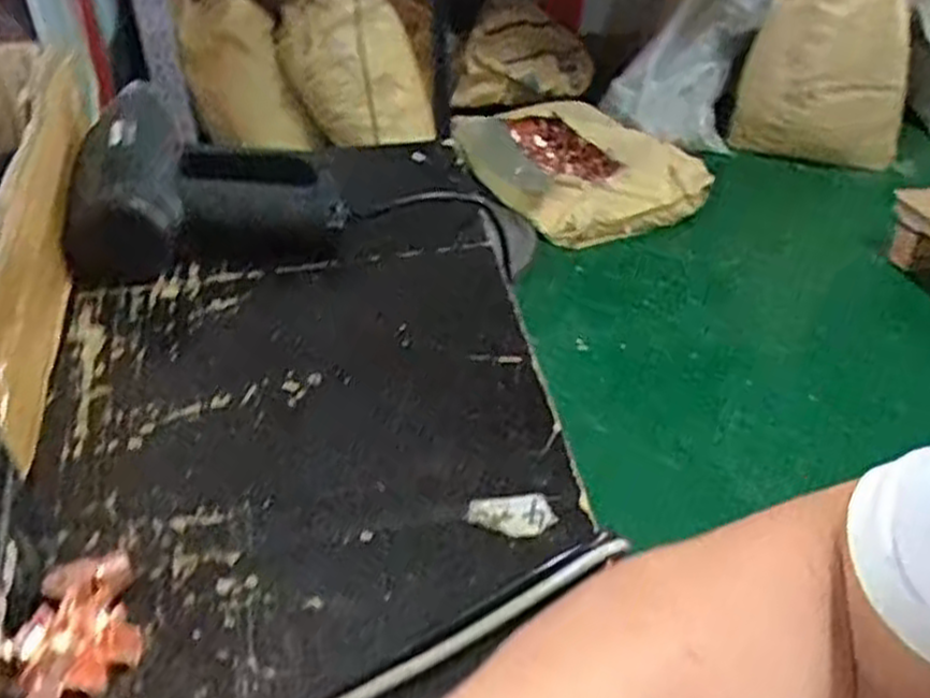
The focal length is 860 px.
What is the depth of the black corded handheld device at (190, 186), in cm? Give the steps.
Edge pixels: (66, 206), (347, 208)
Physical size ≈ 19.9 cm
Apparent size = √((347 − 66)² + (208 − 206)²) = 281 px
Distance from the camera = focal length × physical size / apparent size = 860 × 19.9 / 281 = 60.9 cm
